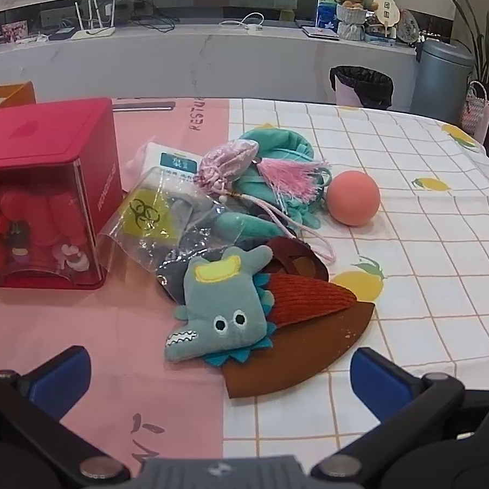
Question: Is the pink foam ball's pixel x-coordinate greater than half the image width?
Answer: Yes.

Question: The pink foam ball never gets reached by a sideways scan starting at the image centre if the scan goes which way, left or right?
Answer: Left.

